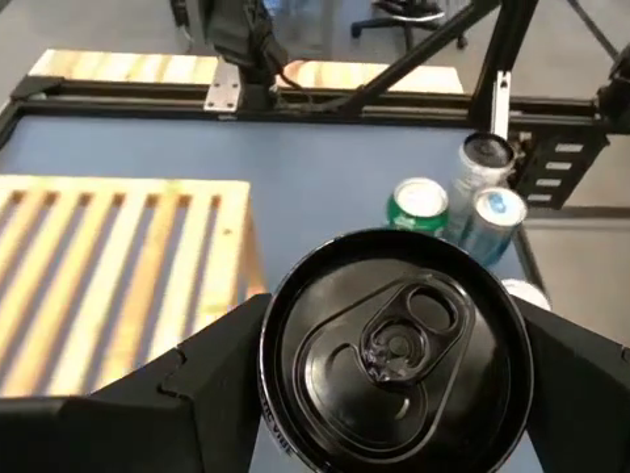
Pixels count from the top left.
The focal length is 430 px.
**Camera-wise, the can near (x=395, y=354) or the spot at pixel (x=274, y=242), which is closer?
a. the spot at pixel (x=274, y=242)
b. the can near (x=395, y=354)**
b

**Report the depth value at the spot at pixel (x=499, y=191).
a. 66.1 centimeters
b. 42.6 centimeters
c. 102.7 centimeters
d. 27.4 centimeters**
b

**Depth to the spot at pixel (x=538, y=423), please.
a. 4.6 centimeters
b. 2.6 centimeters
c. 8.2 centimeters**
c

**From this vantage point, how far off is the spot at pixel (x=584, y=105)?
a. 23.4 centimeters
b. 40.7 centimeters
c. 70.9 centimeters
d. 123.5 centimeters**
c

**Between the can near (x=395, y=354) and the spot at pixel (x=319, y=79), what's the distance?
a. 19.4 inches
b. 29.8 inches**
b

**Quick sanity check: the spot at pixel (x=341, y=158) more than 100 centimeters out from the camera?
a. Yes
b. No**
b

